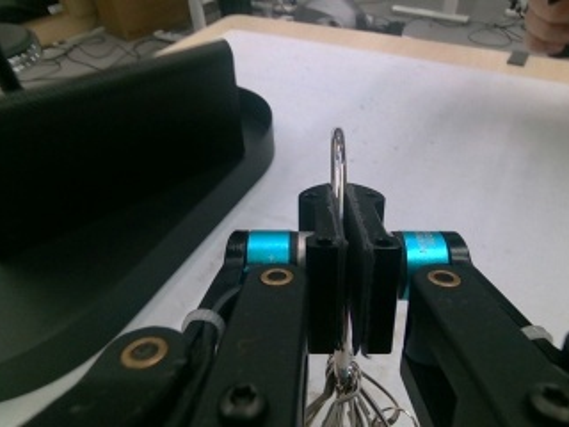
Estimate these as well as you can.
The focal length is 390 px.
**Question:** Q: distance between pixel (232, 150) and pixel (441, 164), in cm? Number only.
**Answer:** 17.0

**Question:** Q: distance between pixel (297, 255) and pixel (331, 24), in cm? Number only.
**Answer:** 193.8

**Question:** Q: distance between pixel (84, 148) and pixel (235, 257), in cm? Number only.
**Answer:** 20.1

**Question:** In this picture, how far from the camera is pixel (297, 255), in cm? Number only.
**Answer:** 8.7

